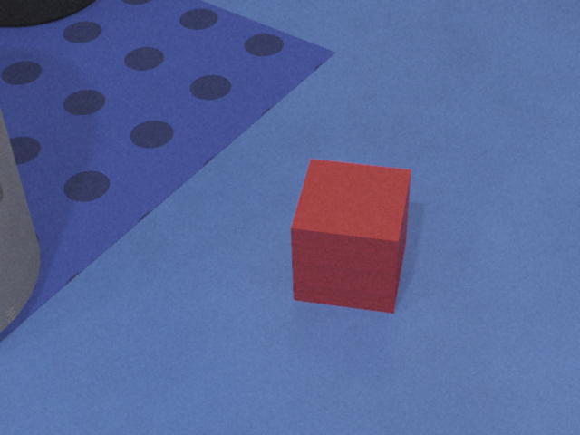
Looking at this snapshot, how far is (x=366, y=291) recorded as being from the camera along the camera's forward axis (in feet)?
1.02

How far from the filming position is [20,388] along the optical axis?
30.0 cm

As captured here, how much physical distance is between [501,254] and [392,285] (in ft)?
0.15

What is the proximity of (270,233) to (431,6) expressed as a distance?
0.15m

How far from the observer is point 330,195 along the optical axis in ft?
1.02

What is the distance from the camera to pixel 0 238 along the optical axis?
0.29 metres

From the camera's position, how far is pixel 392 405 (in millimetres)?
292

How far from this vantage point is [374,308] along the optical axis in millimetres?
317

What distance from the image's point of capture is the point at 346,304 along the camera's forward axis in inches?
12.53

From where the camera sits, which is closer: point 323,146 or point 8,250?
point 8,250

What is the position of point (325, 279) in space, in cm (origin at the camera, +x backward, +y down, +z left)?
(-31.2, 1.9, -1.1)

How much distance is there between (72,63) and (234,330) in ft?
0.51

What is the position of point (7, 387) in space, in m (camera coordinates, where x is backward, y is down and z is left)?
(-0.301, 0.049, 0.082)

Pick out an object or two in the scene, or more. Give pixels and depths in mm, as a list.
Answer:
- block (350, 235): 297 mm

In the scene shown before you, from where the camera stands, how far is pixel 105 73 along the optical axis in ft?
1.34

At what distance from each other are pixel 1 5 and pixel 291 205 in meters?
0.16

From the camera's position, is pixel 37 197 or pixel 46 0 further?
pixel 46 0
